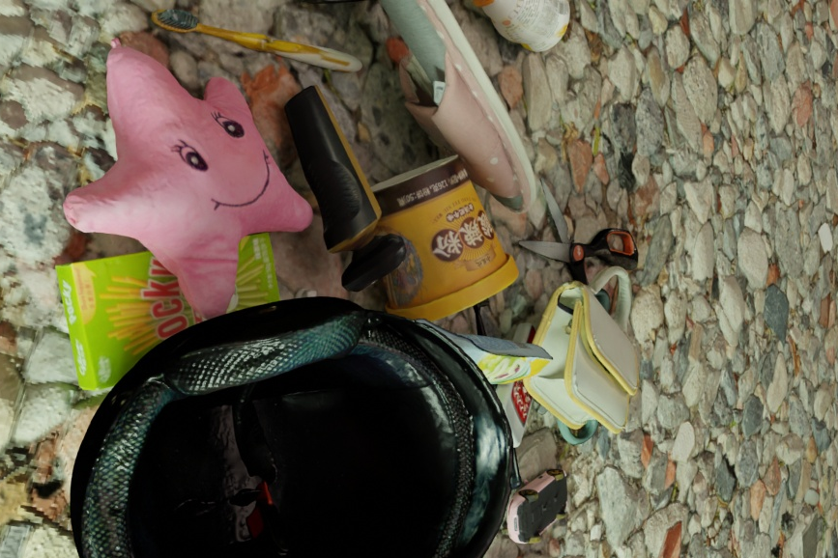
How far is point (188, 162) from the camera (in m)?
0.549
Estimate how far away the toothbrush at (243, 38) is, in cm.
67.5
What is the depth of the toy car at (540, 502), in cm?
94.2
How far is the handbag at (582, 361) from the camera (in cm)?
92.1
